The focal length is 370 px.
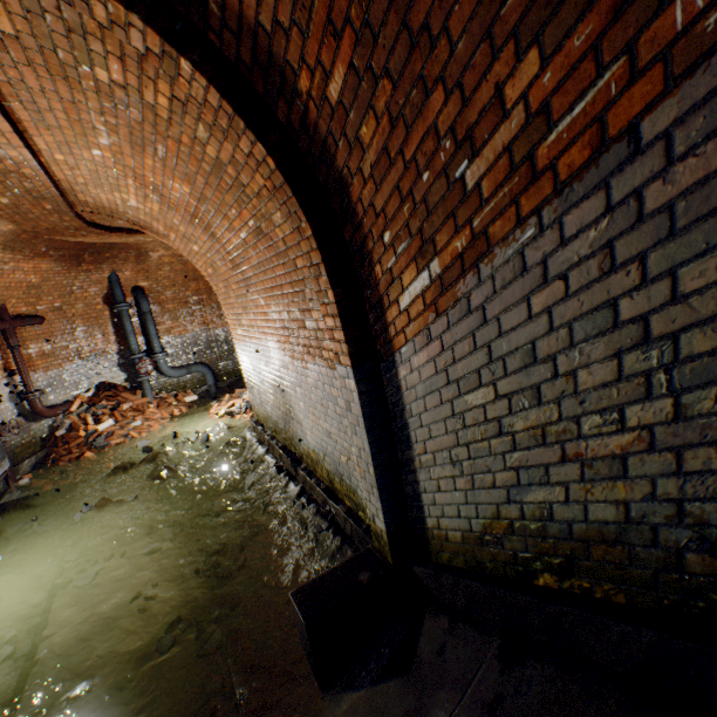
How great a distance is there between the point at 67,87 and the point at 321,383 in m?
2.98

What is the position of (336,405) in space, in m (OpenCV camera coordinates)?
(-0.20, 0.44, 3.54)

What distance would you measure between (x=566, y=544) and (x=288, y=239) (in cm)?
268

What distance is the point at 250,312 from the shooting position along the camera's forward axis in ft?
17.5

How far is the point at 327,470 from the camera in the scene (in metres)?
4.33

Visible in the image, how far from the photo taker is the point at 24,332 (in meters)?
8.00

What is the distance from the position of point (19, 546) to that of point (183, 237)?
496 cm

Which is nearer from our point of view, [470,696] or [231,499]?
[470,696]

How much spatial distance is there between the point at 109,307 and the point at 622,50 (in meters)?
11.2

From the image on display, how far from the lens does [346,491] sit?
13.0ft

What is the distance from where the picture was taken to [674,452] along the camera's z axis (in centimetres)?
119

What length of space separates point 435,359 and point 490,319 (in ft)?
1.56

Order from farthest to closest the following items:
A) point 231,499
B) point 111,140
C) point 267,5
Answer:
point 231,499 > point 111,140 > point 267,5

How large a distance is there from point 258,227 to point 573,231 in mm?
2759

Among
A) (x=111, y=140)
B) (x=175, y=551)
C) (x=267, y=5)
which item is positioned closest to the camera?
(x=267, y=5)

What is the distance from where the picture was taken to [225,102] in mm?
1985

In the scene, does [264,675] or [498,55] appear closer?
[498,55]

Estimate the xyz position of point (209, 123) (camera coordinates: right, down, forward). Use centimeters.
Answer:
(-99, -156, 245)

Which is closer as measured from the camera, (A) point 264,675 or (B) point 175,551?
(A) point 264,675

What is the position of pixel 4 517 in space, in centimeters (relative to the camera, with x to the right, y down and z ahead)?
(-550, 246, 587)

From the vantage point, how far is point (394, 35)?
1.50 meters

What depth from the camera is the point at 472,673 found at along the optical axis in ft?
6.31

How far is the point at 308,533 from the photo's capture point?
13.8ft
